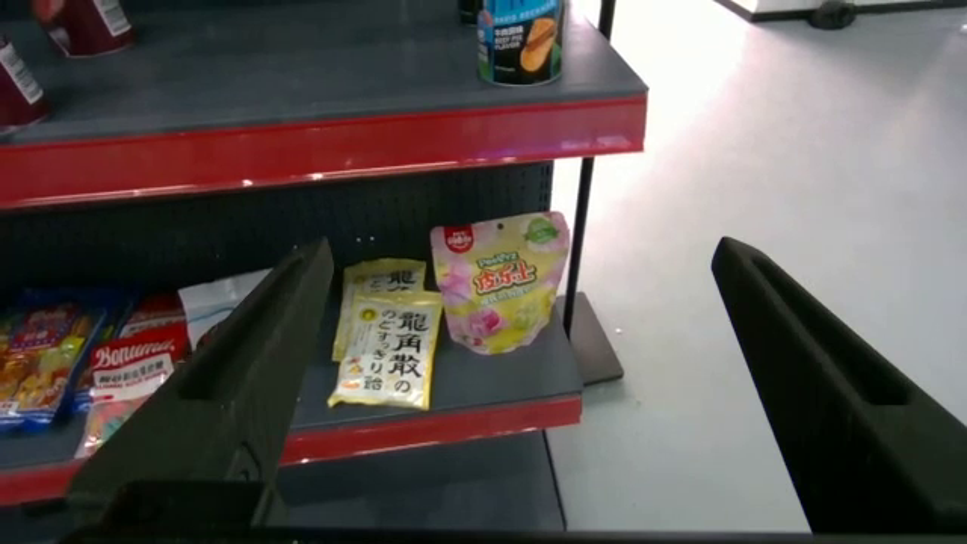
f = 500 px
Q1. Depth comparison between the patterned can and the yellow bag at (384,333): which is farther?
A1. yellow bag

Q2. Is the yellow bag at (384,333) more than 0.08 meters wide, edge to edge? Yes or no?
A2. Yes

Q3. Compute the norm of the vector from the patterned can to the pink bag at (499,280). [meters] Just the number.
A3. 0.346

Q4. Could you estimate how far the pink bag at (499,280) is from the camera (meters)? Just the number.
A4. 0.644

